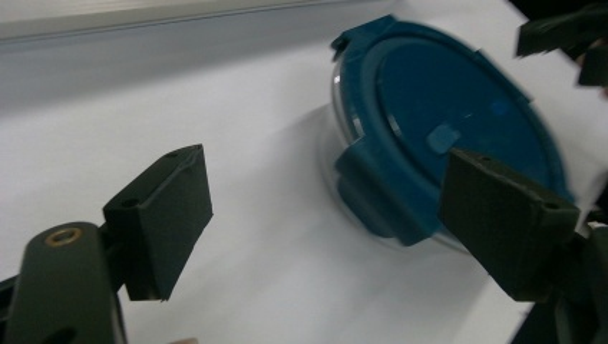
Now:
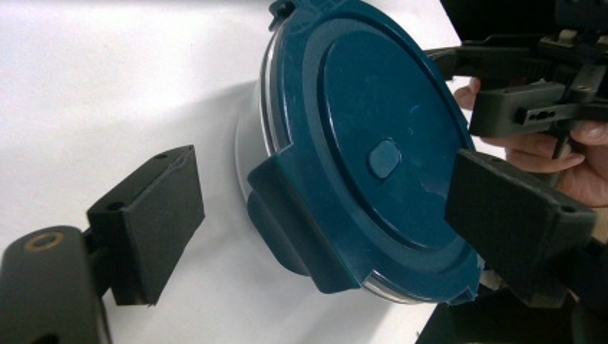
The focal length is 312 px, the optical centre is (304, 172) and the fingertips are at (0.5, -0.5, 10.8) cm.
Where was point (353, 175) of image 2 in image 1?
[415, 155]
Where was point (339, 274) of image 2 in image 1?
[414, 228]
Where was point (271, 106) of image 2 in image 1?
[344, 115]
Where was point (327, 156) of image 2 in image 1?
[391, 143]
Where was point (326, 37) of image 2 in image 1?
[378, 56]
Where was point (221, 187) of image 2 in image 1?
[311, 187]
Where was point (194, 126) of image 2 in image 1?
[284, 147]
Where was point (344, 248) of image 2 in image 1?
[415, 207]
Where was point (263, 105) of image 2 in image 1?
[337, 116]
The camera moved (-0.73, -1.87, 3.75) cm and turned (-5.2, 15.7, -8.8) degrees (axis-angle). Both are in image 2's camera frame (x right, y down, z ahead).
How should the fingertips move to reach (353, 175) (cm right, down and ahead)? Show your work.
In image 1: (415, 155)
Lens distortion: small
With the camera's turn undone = (415, 155) rotated by (5.2, -15.7, 8.8) degrees = (329, 138)
Shift in y = 138 - 175 = -37 px
Pixels from centre = 138 - 172 = -34 px
Depth = (focal length · move down - pixels from centre · move ahead) / shift = (312 · (-1.87) - (-34) · 3.75) / (-37) = (-583.44 - (-127.5)) / (-37) = -455.94 / (-37) = 12.3 cm
Right of the camera = (x - centre x) · depth / focal length = (353 - 304) · 12.3 / 312 = 1.9 cm
Down from the camera = (y - centre y) · depth / focal length = (175 - 172) · 12.3 / 312 = 0.1 cm
Offset = (right, down, depth) - fingertips = (1.9, 0.1, 12.3) - (0.5, -0.5, 10.8) = (1.4, 0.6, 1.5) cm
Is that point where the fingertips would close? maybe
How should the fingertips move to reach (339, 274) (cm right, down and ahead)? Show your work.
In image 1: (414, 228)
Lens distortion: small
With the camera's turn undone = (414, 228) rotated by (5.2, -15.7, 8.8) degrees = (317, 206)
Shift in y = 206 - 274 = -68 px
Pixels from centre = 206 - 172 = 34 px
Depth = (focal length · move down - pixels from centre · move ahead) / shift = (312 · (-1.87) - 34 · 3.75) / (-68) = (-583.44 - 127.5) / (-68) = -710.94 / (-68) = 10.5 cm
Right of the camera = (x - centre x) · depth / focal length = (339 - 304) · 10.5 / 312 = 1.2 cm
Down from the camera = (y - centre y) · depth / focal length = (274 - 172) · 10.5 / 312 = 3.4 cm
Offset = (right, down, depth) - fingertips = (1.2, 3.4, 10.5) - (0.5, -0.5, 10.8) = (0.7, 3.9, -0.3) cm
Is that point where the fingertips would close? no
